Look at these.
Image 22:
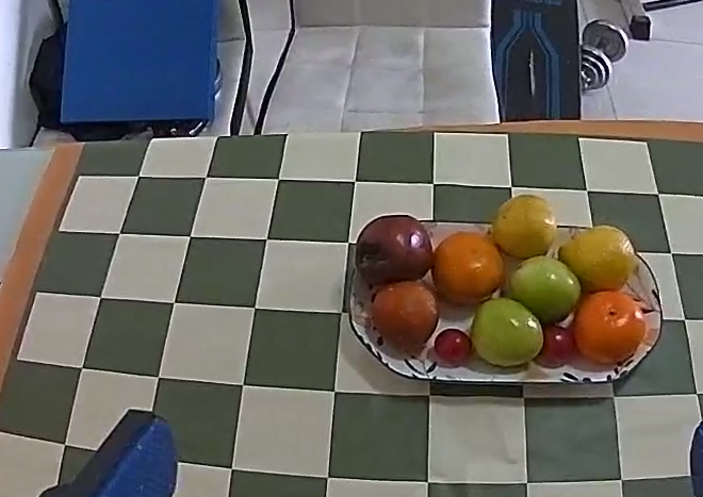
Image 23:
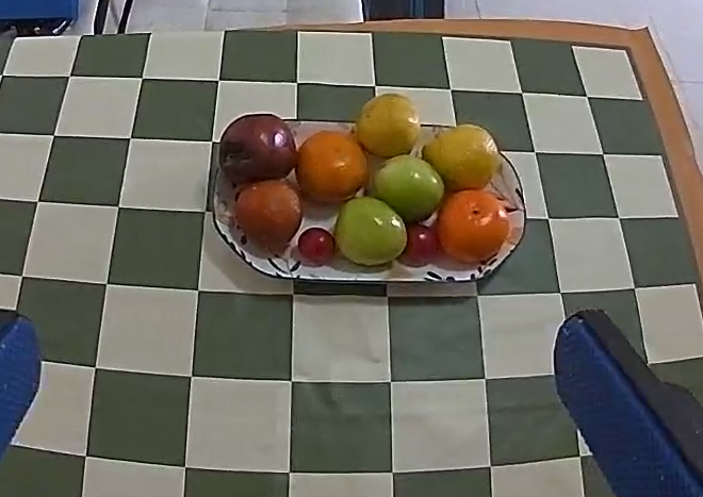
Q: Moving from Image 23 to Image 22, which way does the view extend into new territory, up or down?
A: up
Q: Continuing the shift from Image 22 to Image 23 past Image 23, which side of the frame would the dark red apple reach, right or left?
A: left
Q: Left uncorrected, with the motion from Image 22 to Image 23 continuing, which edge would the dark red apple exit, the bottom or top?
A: top
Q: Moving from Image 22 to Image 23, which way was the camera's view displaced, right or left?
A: right
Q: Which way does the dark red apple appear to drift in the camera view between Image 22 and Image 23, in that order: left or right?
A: left
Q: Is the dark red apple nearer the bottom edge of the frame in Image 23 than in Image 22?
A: no
